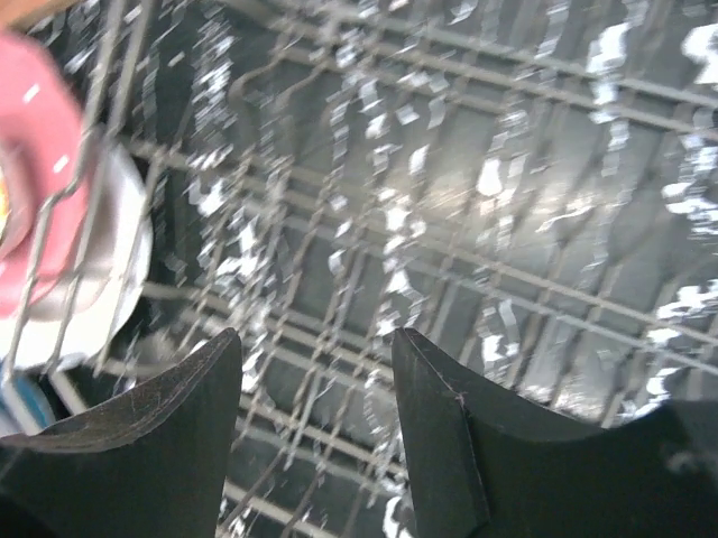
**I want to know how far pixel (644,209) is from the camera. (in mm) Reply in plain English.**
As far as I can tell, pixel (644,209) is 279 mm from the camera.

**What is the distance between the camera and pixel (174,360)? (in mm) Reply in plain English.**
In this image, the depth of pixel (174,360) is roughly 343 mm.

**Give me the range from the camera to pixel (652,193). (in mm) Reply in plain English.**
Pixel (652,193) has a depth from the camera of 278 mm.

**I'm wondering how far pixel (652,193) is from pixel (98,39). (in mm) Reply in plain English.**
The straight-line distance between pixel (98,39) and pixel (652,193) is 376 mm.

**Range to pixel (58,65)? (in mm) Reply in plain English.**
Pixel (58,65) is at a depth of 346 mm.

